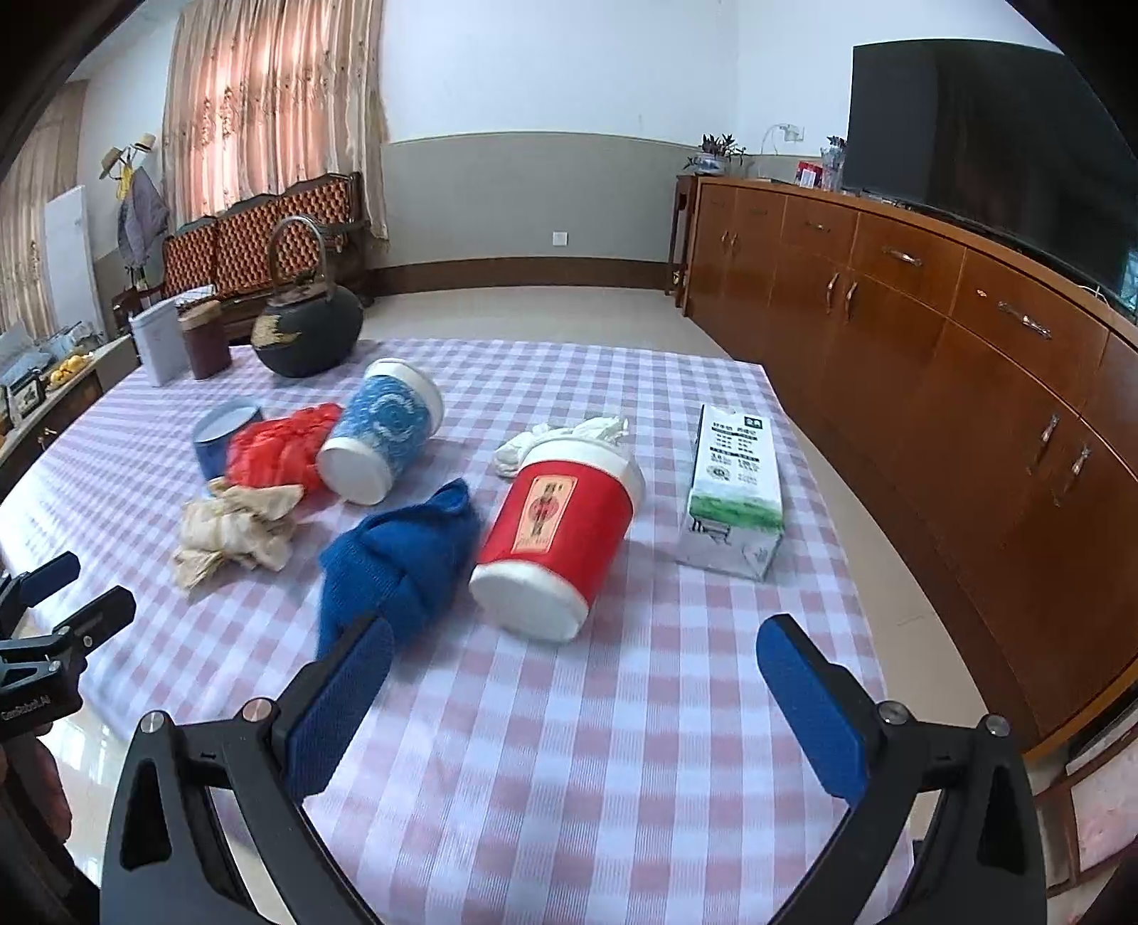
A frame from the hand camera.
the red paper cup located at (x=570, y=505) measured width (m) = 0.055
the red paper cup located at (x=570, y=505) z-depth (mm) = 186
